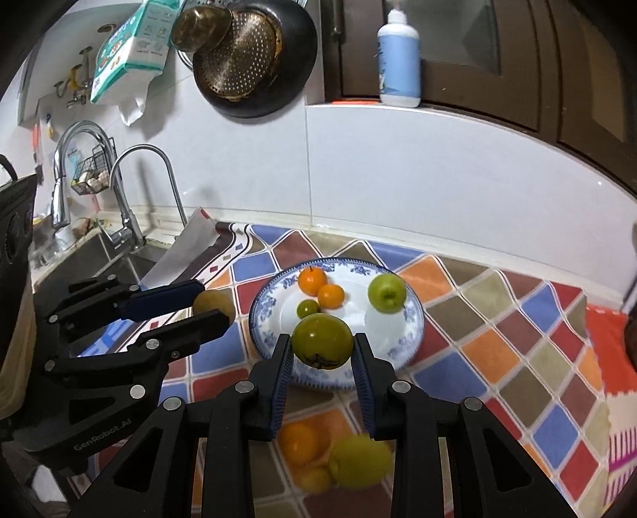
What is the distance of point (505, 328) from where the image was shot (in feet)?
0.880

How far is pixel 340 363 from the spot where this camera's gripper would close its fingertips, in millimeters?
22

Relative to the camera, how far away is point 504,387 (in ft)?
0.664

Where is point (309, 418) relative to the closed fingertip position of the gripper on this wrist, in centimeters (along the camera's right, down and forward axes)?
(-1.3, 10.1, 7.5)

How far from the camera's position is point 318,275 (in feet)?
1.066

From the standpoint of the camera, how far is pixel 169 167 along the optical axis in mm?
332

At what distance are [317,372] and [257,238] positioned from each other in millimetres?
283

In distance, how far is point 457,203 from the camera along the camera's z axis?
0.305 metres

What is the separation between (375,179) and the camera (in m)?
0.333

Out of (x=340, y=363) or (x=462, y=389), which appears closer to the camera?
(x=340, y=363)

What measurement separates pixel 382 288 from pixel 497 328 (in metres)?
0.181

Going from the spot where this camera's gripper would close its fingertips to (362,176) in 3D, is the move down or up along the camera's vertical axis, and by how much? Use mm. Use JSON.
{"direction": "up", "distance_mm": 179}

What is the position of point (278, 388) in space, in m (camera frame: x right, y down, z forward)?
(-0.016, 0.041, 0.080)

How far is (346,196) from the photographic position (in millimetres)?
367

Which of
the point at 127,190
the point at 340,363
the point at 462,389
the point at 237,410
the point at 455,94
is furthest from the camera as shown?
the point at 127,190

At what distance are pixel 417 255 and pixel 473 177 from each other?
14.5cm

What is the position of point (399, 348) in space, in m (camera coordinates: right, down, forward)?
(0.085, 0.082, 0.254)

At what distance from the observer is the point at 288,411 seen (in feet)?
0.691

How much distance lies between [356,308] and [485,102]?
0.378 m

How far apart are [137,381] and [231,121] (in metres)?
0.419

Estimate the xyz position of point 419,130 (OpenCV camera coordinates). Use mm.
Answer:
(129, -189, 266)

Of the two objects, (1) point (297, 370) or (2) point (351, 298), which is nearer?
(1) point (297, 370)

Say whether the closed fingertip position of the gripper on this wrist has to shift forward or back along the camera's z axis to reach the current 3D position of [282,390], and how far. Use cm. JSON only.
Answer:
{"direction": "back", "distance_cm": 4.7}

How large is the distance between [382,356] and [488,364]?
137 mm

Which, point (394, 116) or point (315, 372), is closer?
point (315, 372)

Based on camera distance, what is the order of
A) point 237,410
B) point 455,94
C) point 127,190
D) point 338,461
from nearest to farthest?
point 237,410
point 338,461
point 455,94
point 127,190

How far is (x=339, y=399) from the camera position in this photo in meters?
0.220
